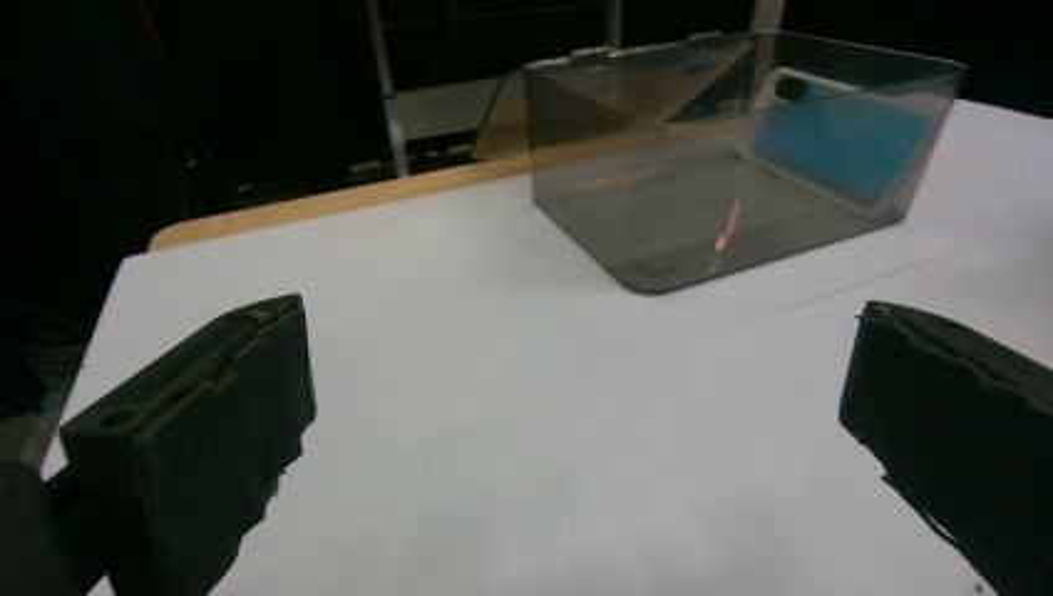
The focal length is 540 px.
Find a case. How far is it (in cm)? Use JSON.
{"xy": [733, 147], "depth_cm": 27.1}
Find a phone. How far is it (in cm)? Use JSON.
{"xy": [835, 137], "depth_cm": 29.6}
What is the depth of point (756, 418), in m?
0.23
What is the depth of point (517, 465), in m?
0.22
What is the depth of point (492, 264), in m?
0.35
